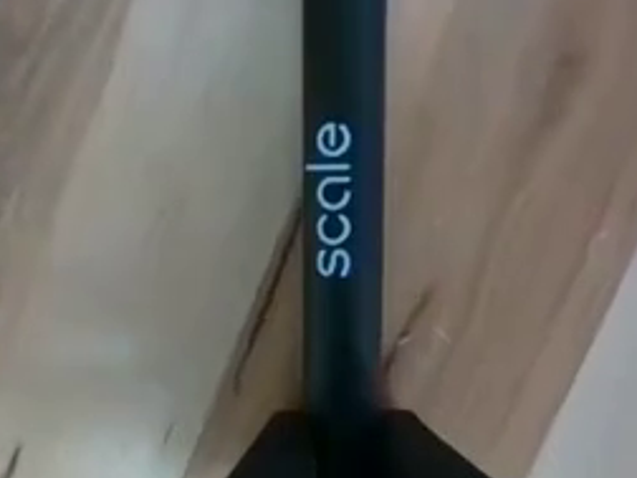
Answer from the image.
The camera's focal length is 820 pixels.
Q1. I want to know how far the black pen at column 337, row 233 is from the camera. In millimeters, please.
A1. 94 millimeters

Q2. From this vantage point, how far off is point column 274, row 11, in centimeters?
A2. 9.6 centimeters

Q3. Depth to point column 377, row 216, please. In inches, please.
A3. 3.7 inches

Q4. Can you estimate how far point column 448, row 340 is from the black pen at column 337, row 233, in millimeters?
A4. 20 millimeters

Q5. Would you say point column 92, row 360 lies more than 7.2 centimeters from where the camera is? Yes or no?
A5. yes

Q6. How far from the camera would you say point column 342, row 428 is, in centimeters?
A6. 9.6 centimeters

